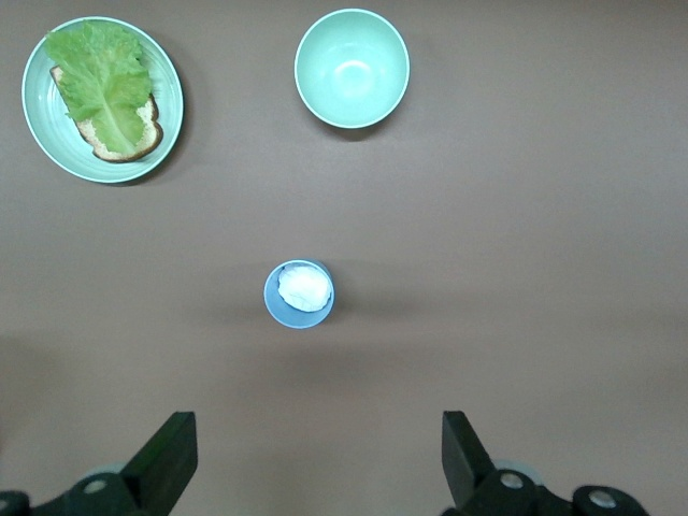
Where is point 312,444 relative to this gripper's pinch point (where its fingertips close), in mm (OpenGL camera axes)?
(-41, -203, -442)

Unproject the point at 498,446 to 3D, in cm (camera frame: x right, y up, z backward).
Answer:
(22.1, -27.0, -60.7)

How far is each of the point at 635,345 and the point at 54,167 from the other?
2.761 ft

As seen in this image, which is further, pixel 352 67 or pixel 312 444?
pixel 312 444

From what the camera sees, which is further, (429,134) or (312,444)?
(312,444)

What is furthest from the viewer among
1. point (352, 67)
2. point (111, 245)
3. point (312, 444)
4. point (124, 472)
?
point (312, 444)

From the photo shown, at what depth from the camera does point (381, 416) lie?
600mm

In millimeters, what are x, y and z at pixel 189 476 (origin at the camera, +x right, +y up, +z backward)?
(-54, -73, -141)

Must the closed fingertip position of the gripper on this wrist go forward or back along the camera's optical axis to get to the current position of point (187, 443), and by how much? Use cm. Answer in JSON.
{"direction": "back", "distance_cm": 2.1}

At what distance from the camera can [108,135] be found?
1.684ft

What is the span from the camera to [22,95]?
0.543m

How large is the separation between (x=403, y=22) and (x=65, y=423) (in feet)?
2.398

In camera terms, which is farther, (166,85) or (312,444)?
(312,444)

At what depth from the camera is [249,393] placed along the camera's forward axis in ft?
1.955

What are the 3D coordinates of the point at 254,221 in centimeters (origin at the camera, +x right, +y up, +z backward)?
(-12.6, 5.5, -56.4)

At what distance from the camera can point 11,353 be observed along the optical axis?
23.15 inches

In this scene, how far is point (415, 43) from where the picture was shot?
0.535 meters

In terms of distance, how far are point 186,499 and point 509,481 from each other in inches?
25.94

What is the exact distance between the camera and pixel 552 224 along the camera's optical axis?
56.4cm

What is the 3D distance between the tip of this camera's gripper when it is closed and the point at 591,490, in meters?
0.095

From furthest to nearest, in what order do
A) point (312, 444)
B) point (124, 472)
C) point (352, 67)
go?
point (312, 444) → point (352, 67) → point (124, 472)

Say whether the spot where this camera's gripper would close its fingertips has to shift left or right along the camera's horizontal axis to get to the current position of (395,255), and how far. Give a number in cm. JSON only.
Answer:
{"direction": "right", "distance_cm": 7.5}

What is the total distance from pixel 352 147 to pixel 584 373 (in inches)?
18.01

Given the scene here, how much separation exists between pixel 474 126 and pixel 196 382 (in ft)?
1.714

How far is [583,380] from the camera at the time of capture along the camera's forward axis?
1.947ft

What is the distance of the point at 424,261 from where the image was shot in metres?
0.571

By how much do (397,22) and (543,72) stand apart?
201 mm
